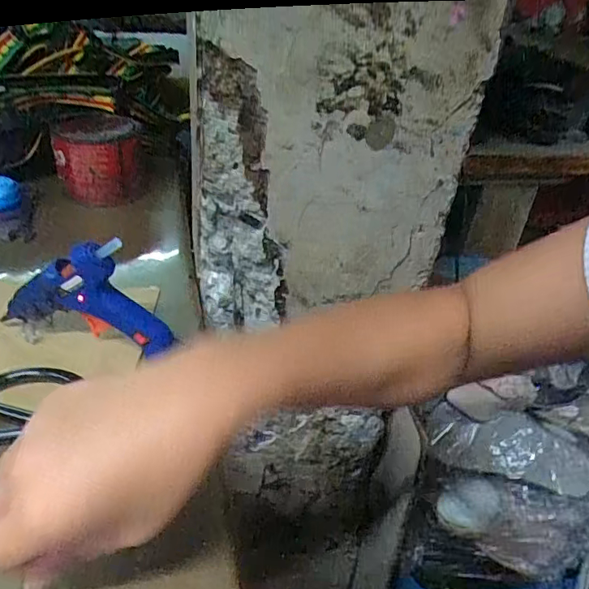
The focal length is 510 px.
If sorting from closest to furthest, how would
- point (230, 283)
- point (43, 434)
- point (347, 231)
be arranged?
point (43, 434) → point (347, 231) → point (230, 283)

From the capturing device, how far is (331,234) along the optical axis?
1.377 feet

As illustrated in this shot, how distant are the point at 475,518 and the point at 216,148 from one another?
55.4 cm

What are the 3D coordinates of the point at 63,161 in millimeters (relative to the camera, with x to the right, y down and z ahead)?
(-286, -164, 636)

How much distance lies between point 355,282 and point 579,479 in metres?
0.44

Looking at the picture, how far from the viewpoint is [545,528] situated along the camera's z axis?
0.65 m

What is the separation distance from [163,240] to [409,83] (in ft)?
1.29

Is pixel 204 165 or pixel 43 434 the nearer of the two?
pixel 43 434

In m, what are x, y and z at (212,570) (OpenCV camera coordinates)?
(-0.045, 0.151, 0.281)

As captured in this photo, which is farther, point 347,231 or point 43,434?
point 347,231

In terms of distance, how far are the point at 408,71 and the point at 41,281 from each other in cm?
31.2

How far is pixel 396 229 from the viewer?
426 mm

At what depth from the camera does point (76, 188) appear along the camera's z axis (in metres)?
0.65

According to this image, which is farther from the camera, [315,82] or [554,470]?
[554,470]

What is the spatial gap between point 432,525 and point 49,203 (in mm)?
662

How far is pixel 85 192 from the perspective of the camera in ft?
2.12

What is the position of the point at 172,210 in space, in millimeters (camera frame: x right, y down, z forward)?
(-157, -108, 661)

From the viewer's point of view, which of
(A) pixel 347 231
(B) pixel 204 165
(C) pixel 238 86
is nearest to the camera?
(C) pixel 238 86

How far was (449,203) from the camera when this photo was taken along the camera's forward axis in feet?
1.39

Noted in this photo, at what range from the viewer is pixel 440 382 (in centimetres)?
31.3

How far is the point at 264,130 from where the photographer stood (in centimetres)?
36.4

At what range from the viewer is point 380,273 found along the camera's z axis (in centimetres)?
45.2

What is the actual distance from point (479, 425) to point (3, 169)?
0.68 m
